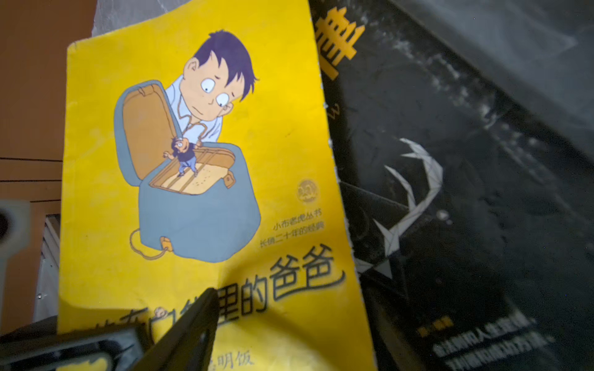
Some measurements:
Do we move right or left to line up with the black book at (x=450, y=192)? right
Does the yellow book at (x=192, y=161) sit on the left-hand side of the gripper in this picture? Answer yes or no. yes
Relative to the claw's center line in the wrist camera, how far up or down is the yellow book at (x=192, y=161) (centimetres)? Roughly is fine. up 5cm
From the tips of the fingers, how far forward along the approach axis is the yellow book at (x=192, y=161) (centimetres)? Roughly is fine. 4cm
